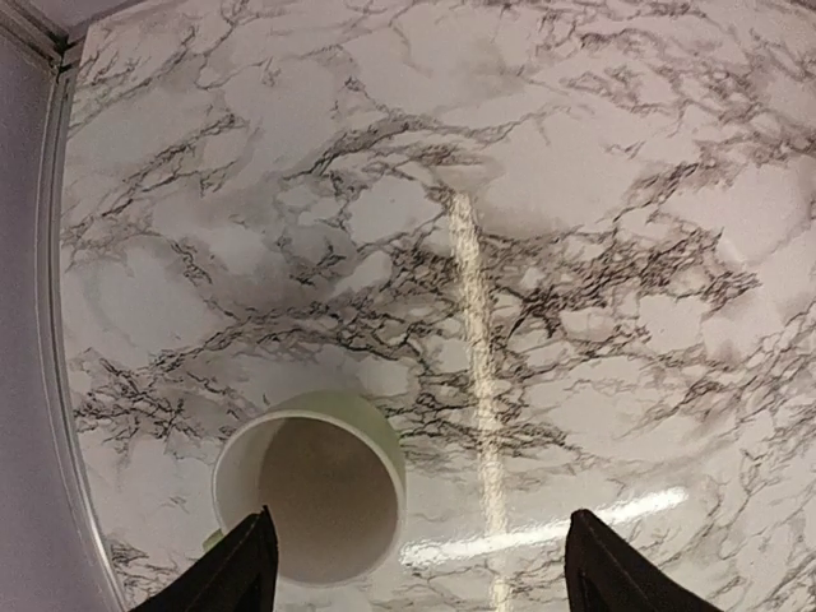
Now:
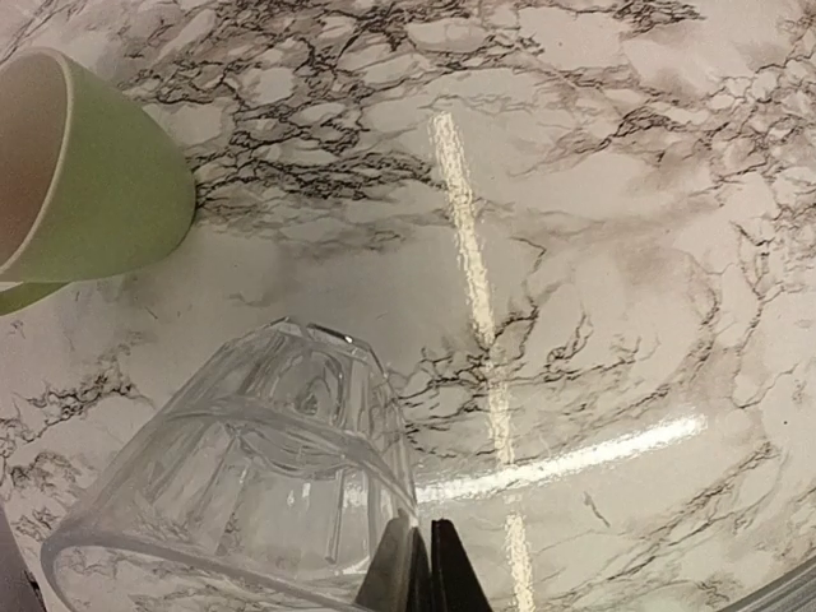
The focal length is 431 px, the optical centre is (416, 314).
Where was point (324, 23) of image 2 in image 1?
[496, 300]
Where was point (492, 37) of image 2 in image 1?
[619, 327]
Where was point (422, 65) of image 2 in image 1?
[569, 352]
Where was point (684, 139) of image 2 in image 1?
[724, 397]
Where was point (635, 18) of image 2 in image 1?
[715, 297]
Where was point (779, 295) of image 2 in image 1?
[762, 488]
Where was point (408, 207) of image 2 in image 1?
[548, 462]
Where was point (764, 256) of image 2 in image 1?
[757, 466]
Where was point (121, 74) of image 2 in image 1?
[291, 299]
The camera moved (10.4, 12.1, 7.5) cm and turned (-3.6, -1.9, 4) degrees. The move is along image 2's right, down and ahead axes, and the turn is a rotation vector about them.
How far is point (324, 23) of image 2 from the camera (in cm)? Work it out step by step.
Same point in image 1: (496, 300)
Lens distortion: too large to triangulate
Depth ≈ 18.3 cm
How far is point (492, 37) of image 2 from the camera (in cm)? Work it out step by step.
Same point in image 1: (619, 327)
Lens distortion: too large to triangulate
Depth ≈ 18.2 cm
